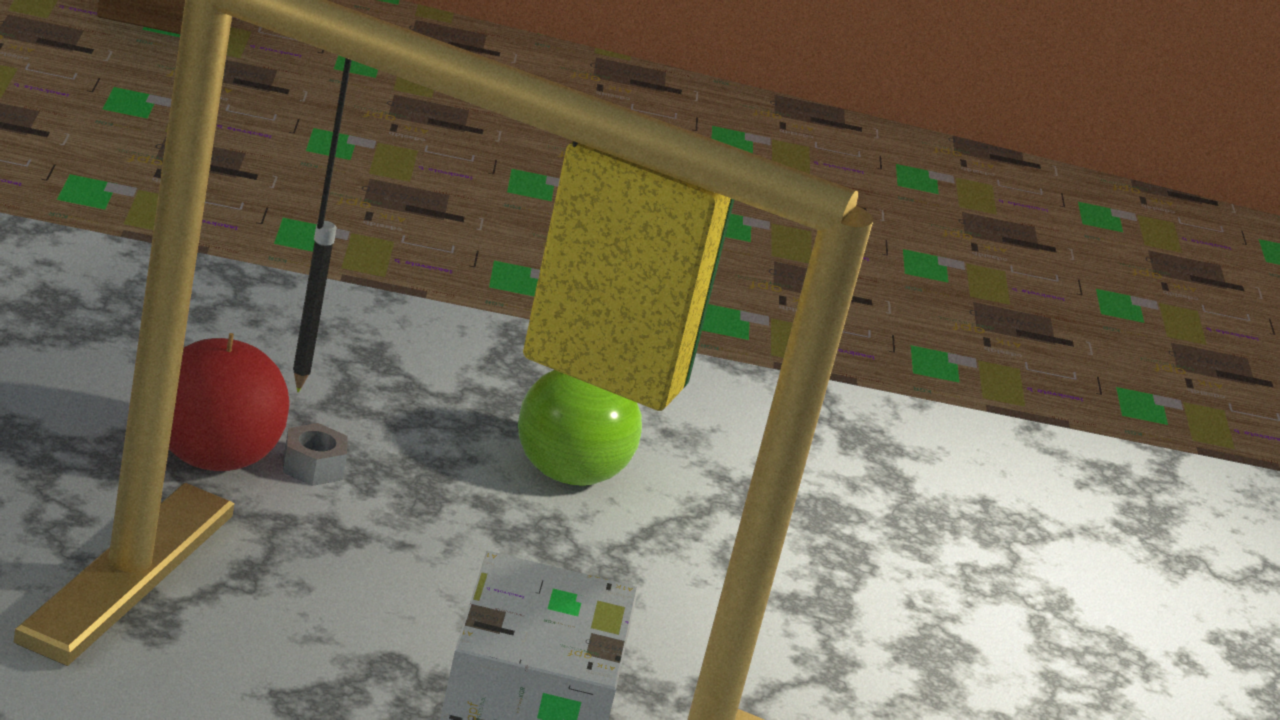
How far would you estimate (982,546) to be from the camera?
63.60 inches

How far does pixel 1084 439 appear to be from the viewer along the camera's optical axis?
174.7 centimetres

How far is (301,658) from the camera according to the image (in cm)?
139.5

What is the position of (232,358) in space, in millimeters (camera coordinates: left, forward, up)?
(213, 1495, 1)

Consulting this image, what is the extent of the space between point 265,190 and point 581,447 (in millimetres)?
2002

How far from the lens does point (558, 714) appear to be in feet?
3.679

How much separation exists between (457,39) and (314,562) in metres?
2.585

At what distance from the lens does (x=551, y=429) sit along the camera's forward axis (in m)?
1.548

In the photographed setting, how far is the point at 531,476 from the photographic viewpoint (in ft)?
5.188

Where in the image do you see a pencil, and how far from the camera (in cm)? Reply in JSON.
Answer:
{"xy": [313, 302], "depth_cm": 131.2}

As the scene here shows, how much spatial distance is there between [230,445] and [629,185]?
0.357 meters

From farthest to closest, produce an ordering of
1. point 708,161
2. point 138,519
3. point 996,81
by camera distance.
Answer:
point 996,81 → point 138,519 → point 708,161

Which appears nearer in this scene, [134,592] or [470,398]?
[134,592]

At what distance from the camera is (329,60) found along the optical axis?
3.846 metres

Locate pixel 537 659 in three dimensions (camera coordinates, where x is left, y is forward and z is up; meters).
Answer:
(0.040, 1.118, -0.117)

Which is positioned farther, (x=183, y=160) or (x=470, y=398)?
(x=470, y=398)

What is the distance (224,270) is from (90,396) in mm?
175

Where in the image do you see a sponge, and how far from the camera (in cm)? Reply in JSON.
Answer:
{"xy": [626, 277], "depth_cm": 124.3}

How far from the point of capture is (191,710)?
1343 mm
